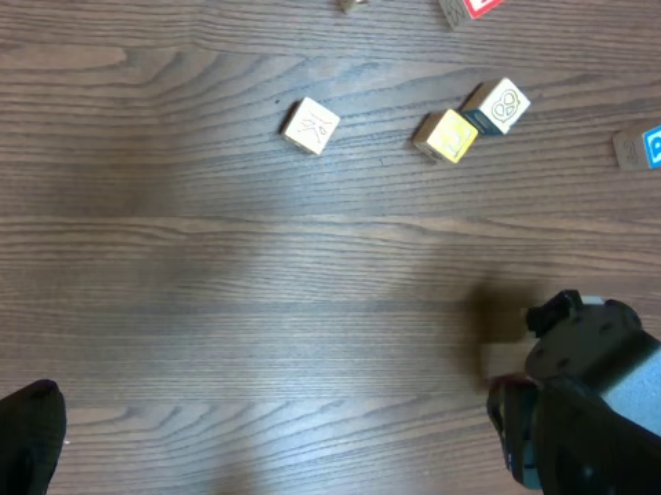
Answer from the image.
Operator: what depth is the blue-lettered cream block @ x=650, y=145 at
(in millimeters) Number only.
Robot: 348
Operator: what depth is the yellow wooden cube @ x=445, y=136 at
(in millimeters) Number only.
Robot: 327
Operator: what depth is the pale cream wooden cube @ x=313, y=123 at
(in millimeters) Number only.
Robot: 314
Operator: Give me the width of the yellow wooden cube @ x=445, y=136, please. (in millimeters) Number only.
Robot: 37
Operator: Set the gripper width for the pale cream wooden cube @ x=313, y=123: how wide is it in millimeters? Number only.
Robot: 29
